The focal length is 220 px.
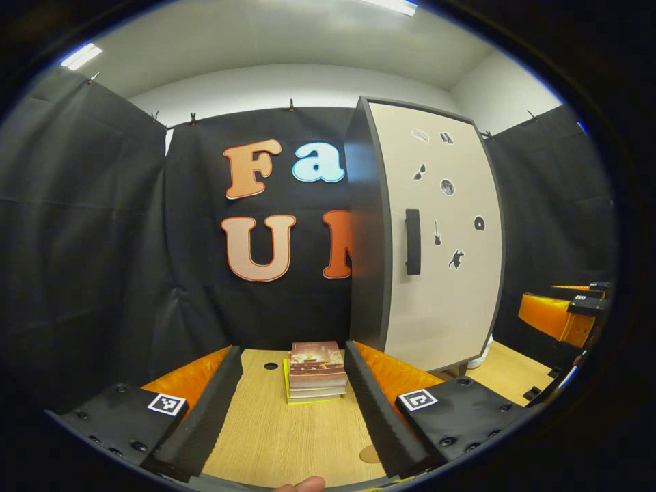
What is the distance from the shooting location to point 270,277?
91.6cm

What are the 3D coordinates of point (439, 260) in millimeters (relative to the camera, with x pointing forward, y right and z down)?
(467, 262, 35)

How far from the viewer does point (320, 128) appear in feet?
3.169

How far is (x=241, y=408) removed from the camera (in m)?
0.447

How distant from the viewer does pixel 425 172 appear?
1.508 feet

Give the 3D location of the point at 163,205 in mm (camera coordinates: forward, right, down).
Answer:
(758, -710, -211)

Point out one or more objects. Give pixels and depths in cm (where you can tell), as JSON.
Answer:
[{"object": "table", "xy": [277, 436]}, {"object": "cabinet", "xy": [434, 240], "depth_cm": 46.4}, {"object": "coaster", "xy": [366, 453]}]

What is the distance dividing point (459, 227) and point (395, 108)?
0.379 metres

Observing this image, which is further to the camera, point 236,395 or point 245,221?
point 245,221

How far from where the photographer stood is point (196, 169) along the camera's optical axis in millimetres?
864

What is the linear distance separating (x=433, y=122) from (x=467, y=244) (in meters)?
0.377

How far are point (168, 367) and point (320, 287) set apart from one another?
0.804m

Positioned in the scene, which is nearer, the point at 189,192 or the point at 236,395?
the point at 236,395

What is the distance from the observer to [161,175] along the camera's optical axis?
2.429 ft

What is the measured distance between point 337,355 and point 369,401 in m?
0.669

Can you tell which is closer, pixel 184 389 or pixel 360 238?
pixel 184 389

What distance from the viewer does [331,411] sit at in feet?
1.557

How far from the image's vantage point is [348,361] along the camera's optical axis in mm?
136
